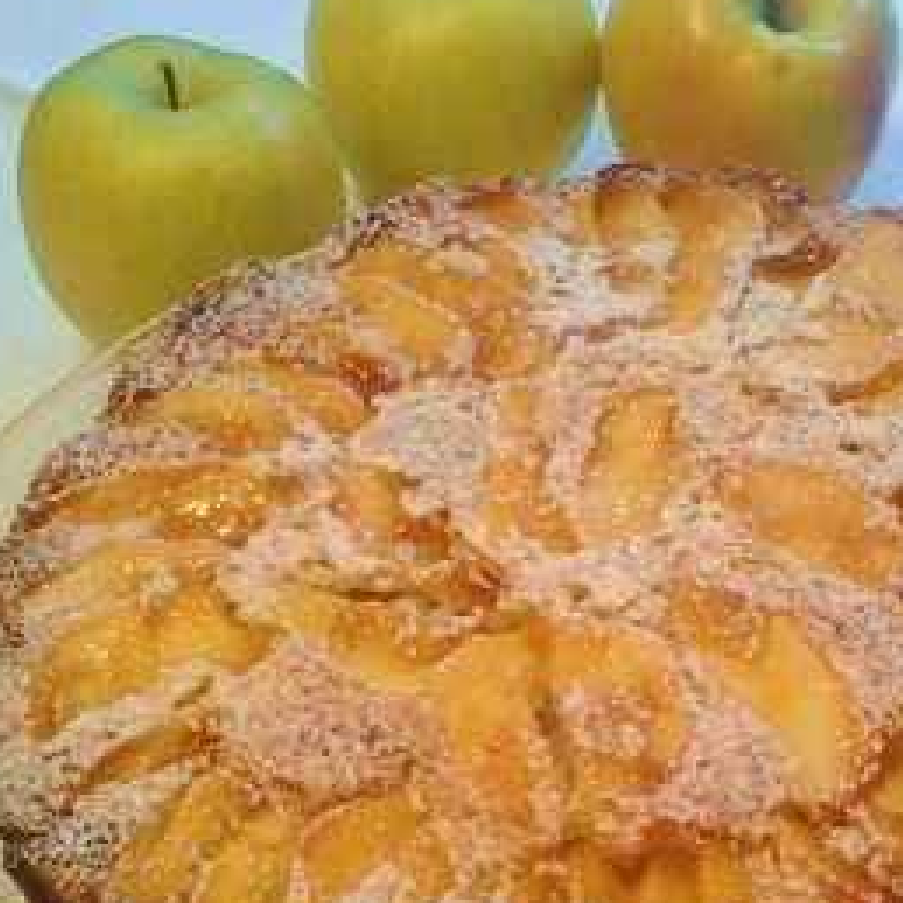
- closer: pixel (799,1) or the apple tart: The apple tart
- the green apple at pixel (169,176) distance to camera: 0.61 metres
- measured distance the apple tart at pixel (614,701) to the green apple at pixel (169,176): 0.19 metres
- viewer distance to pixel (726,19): 0.65 metres
